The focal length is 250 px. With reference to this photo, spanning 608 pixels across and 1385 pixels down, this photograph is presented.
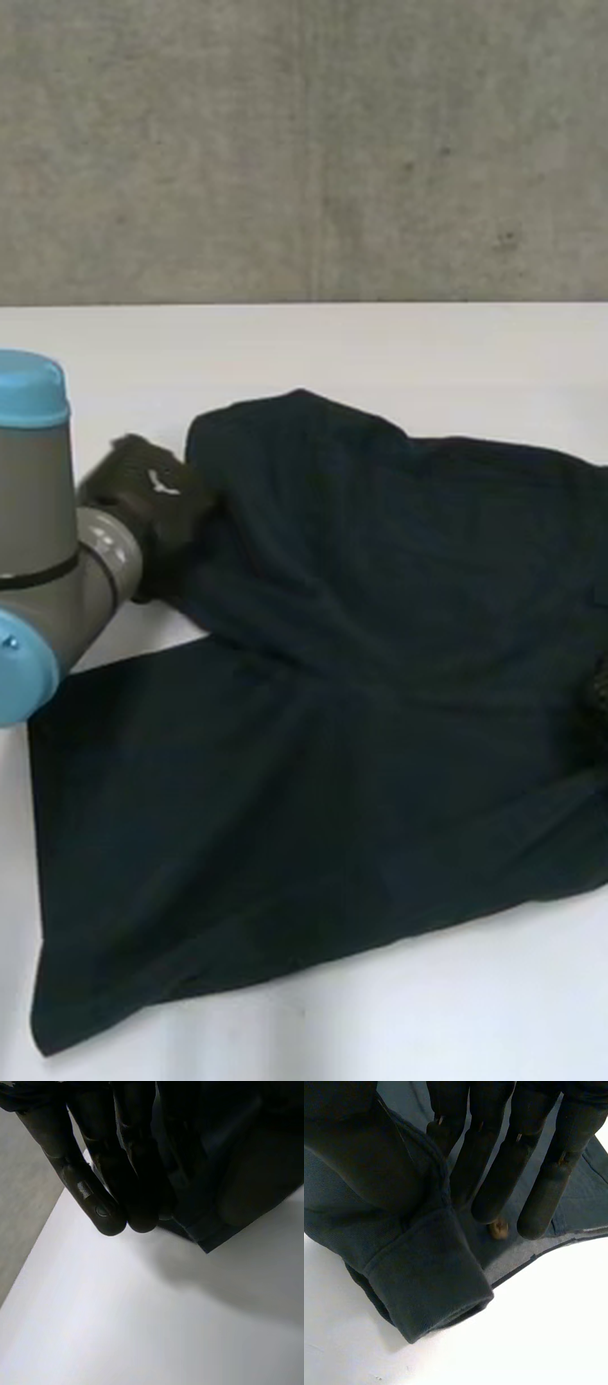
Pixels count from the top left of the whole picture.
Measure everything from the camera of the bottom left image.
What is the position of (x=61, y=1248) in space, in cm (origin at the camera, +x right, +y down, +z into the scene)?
(-14.4, 2.5, 40.9)

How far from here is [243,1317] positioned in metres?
0.181

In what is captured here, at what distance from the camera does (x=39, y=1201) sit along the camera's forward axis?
19.89 inches

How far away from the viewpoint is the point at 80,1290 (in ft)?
1.054

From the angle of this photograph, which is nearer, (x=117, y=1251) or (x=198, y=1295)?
(x=198, y=1295)

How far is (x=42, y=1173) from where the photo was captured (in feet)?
1.646

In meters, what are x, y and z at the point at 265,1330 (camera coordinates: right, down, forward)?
(0.080, 0.068, 0.168)

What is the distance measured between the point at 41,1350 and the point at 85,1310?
0.086 metres

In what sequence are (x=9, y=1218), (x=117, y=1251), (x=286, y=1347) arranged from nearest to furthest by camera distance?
1. (x=286, y=1347)
2. (x=117, y=1251)
3. (x=9, y=1218)

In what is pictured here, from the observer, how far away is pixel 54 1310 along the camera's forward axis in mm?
340

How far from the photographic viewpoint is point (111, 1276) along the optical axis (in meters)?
0.292

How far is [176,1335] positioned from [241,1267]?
0.078m

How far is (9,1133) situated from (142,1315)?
422 millimetres

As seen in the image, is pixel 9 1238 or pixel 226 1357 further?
pixel 9 1238

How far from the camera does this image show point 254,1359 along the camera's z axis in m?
0.163

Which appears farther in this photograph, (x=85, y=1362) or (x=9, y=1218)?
(x=9, y=1218)

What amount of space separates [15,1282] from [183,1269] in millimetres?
384

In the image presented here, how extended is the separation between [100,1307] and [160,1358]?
0.100 m

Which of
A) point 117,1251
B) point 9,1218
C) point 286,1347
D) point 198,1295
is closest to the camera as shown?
point 286,1347

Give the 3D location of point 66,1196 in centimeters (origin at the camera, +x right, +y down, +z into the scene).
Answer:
(-16.1, -6.9, 48.7)

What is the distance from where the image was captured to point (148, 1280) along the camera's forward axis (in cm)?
25.1

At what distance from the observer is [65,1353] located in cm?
27.6

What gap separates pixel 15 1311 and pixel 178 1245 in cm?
33.0
